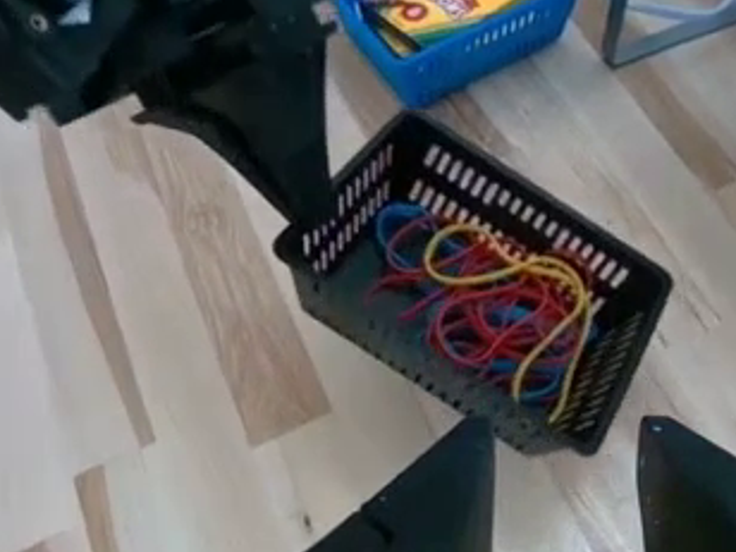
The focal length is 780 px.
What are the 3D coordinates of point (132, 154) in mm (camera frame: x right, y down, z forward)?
(-149, -78, 536)

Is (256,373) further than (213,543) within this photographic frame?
Yes

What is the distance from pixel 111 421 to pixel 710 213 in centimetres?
36.7

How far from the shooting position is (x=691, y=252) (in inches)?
17.46

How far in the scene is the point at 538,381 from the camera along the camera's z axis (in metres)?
0.371

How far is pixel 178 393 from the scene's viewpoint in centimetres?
44.1

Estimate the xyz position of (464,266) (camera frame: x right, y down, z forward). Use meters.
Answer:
(0.051, -0.005, 0.400)

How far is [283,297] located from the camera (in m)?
0.464

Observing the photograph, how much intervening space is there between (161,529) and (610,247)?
0.263 meters

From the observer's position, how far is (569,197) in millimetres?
475

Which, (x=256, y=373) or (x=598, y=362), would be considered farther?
(x=256, y=373)

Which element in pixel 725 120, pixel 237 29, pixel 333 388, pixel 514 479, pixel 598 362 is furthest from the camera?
pixel 725 120

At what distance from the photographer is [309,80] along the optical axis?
12.29 inches

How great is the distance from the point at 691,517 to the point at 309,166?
0.261 m

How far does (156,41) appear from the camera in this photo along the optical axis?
0.269 metres

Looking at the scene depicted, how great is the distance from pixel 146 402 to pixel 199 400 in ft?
0.093

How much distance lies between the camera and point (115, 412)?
0.440 metres
